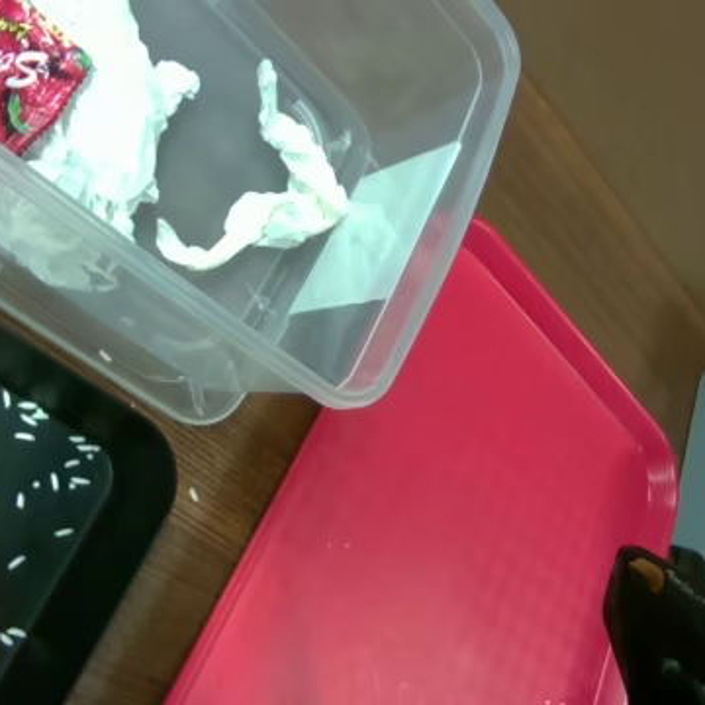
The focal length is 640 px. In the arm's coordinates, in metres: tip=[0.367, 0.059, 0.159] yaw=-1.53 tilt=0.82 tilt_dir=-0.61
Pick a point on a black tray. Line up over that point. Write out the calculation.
Black tray: pixel (100, 533)
Spot straight below the gripper: (49, 507)
Error right in the image ≈ 0.018 m
Error up in the image ≈ -0.010 m
Image right, in the arm's axes = (cos(yaw), sin(yaw)) = (cos(-1.53), sin(-1.53)) = (0.041, -0.999)
Image up, in the arm's axes = (-sin(yaw), cos(yaw)) = (0.999, 0.041)
Move = error right · image right + error up · image up = 0.018 · (0.041, -0.999) + (-0.010) · (0.999, 0.041) = (-0.009, -0.018) m
Target = tip + move = (0.367, 0.059) + (-0.009, -0.018) = (0.358, 0.041) m
Length of the move = √((-0.009)² + (-0.018)²) = 0.02012 m
Lined up before the move (within 0.02 m)? 0.02012 ≥ 0.02, so no
